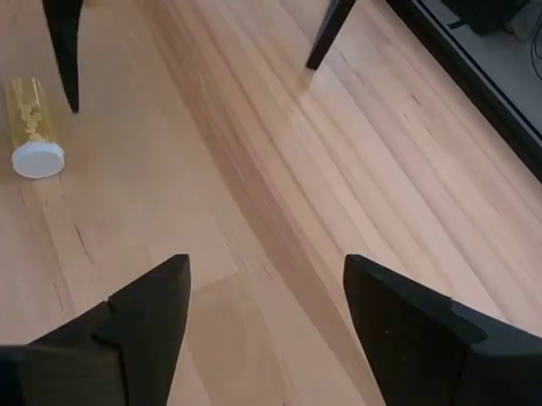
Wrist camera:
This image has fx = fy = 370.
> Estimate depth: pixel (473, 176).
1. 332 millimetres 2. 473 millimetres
1
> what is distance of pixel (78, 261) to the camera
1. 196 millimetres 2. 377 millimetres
1
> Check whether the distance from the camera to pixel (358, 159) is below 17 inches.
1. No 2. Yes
2
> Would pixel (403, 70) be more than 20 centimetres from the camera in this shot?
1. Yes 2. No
1
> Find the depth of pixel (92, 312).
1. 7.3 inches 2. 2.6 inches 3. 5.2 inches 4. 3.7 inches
2
